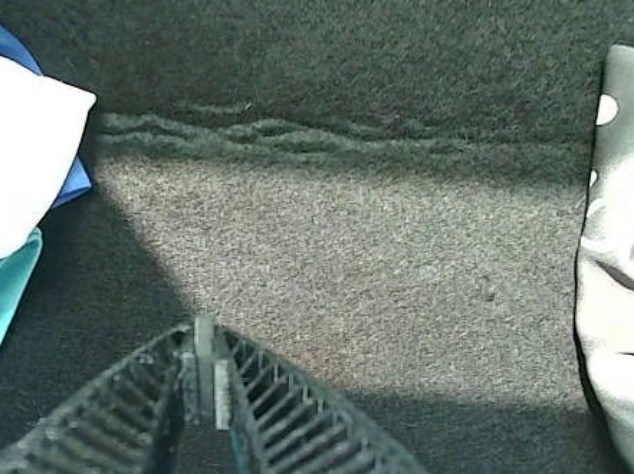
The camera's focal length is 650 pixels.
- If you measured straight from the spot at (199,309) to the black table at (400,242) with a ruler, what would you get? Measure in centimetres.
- 7.7 centimetres.
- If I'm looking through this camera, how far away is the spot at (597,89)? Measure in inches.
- 9.1 inches.
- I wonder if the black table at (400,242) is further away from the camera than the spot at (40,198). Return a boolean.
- True
